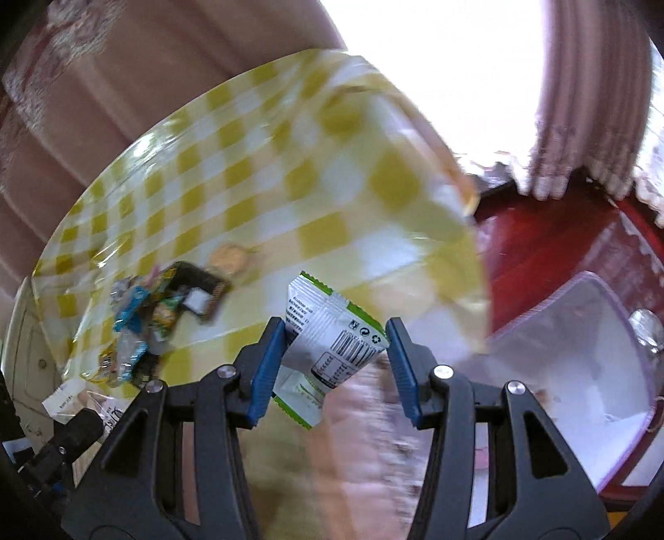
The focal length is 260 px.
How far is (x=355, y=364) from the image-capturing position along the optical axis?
0.104 metres

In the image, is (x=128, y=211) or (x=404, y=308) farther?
(x=128, y=211)

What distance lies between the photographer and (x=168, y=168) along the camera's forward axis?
1.549ft

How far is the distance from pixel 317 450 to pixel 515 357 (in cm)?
24.0

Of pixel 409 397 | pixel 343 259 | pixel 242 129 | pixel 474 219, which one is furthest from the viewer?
pixel 474 219

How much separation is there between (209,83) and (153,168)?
0.242 meters

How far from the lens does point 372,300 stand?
24.1cm

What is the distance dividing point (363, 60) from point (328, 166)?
15.2 cm

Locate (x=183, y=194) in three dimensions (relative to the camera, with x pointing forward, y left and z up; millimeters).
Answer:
(456, 315, 135)

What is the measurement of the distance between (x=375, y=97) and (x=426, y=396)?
0.915ft

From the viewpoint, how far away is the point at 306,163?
1.178 ft

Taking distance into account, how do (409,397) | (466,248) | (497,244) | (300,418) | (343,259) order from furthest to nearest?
(497,244) → (343,259) → (466,248) → (300,418) → (409,397)

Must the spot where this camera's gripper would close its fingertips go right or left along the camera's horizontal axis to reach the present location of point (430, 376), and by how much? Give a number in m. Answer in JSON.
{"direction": "right", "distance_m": 0.030}

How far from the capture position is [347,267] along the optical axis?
0.269 meters

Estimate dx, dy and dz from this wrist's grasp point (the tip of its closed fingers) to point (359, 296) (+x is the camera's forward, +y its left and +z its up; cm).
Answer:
(11.7, -2.2, 0.1)

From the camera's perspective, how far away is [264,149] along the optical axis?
16.78 inches

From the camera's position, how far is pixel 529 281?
0.781 m

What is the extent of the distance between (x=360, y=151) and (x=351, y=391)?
0.811 ft

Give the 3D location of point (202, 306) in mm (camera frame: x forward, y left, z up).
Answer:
(275, 159, -57)

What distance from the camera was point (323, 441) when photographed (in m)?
0.124

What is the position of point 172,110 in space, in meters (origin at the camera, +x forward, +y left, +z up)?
(0.452, 0.394, 0.359)

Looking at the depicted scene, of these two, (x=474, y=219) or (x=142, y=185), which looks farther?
(x=474, y=219)

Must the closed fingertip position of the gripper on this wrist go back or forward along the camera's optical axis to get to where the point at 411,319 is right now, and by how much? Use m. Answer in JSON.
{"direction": "forward", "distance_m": 0.090}

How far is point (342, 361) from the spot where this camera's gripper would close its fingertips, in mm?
25

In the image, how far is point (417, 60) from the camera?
632mm

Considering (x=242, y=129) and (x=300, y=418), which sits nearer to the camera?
(x=300, y=418)

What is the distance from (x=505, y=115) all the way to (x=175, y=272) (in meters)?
1.183
